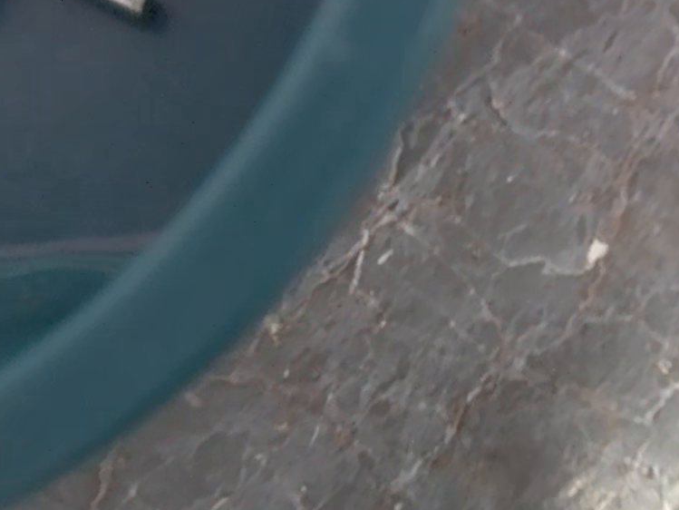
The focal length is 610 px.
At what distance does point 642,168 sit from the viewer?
0.090m

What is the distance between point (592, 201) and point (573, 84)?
1.7 cm

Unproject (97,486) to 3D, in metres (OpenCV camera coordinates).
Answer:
(-0.036, 0.034, 0.100)

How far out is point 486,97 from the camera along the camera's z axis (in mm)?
93

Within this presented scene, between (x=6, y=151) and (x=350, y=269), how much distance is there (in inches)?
2.06

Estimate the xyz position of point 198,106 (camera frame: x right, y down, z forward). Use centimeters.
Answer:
(-2.0, -2.0, 9.4)

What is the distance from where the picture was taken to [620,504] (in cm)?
9.0

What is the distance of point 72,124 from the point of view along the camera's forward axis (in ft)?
0.318

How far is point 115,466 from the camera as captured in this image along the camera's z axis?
3.92 inches

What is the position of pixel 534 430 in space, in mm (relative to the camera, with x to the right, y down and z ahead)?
(31, 26, 92)

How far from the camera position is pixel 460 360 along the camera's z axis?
0.306 feet

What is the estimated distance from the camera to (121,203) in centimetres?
9.6

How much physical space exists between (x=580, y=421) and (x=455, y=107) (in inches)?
1.98

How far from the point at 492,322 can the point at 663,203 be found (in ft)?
0.106

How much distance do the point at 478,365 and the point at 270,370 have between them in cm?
3.2

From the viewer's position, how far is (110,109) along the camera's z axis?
0.315 feet

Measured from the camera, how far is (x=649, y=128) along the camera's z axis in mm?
90
